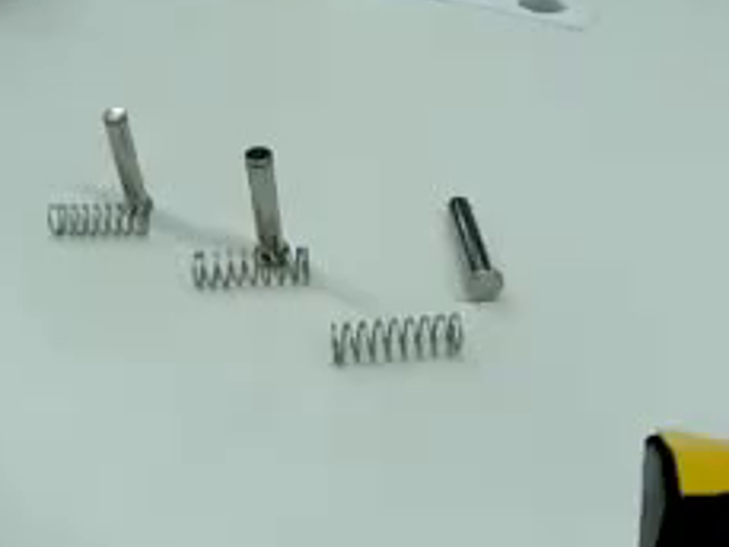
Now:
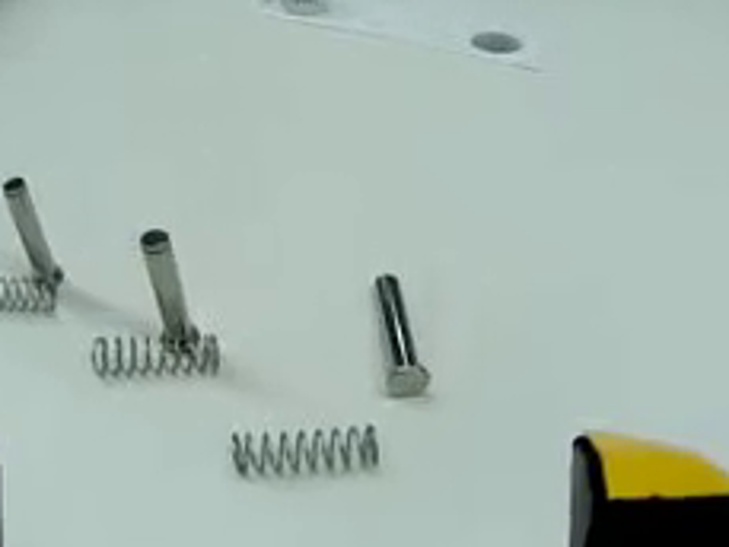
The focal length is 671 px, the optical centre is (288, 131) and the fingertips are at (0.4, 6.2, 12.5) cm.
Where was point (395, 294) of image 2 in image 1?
[466, 213]
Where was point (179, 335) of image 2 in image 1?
[273, 249]
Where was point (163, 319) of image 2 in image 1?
[258, 234]
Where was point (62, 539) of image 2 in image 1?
[167, 433]
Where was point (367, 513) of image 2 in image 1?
[455, 397]
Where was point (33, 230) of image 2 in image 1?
[129, 160]
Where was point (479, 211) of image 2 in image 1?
[536, 147]
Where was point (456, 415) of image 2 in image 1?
[529, 320]
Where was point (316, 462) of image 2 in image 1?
[407, 348]
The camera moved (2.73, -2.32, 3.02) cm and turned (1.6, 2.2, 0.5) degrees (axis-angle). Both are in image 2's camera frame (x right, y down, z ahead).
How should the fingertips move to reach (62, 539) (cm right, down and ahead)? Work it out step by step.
Match in image 1: (167, 433)
Lens distortion: too large to triangulate
Depth by eye ≈ 19.2 cm
Right of the camera ≈ -7.9 cm
Down from the camera ≈ 14.2 cm
From the fingertips = (right, down, depth) − fingertips = (-7.9, 14.2, 19.2) − (0.4, 6.2, 12.5) = (-8.3, 8.0, 6.7) cm
Between the fingers? no
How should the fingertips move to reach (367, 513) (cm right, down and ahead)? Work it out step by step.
Match in image 1: (455, 397)
Lens distortion: too large to triangulate
Depth by eye ≈ 20.0 cm
Right of the camera ≈ 2.7 cm
Down from the camera ≈ 13.0 cm
From the fingertips = (right, down, depth) − fingertips = (2.7, 13.0, 20.0) − (0.4, 6.2, 12.5) = (2.3, 6.8, 7.5) cm
Between the fingers? no
